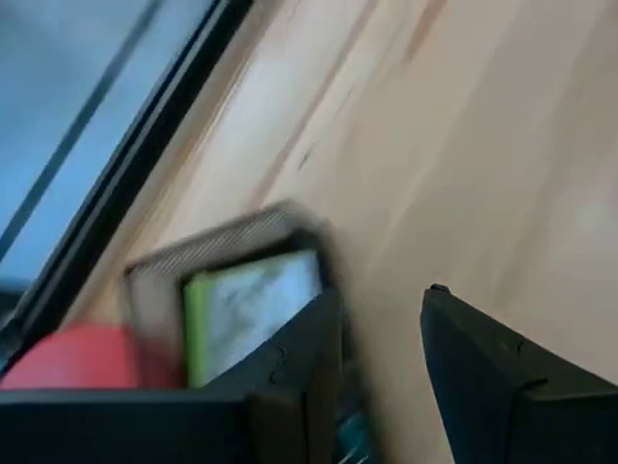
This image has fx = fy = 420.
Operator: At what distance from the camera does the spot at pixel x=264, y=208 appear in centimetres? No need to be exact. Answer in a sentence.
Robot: Along the camera's viewing axis, the spot at pixel x=264, y=208 is 28 centimeters out.
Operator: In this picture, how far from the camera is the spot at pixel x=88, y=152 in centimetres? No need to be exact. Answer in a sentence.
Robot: The distance from the camera to the spot at pixel x=88, y=152 is 173 centimeters.
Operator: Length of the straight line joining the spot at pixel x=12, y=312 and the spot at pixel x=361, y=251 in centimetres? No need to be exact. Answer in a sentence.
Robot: The estimated distance from the spot at pixel x=361, y=251 to the spot at pixel x=12, y=312 is 25 centimeters.
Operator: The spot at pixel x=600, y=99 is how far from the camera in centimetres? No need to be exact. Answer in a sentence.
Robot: The spot at pixel x=600, y=99 appears at a camera distance of 22 centimeters.
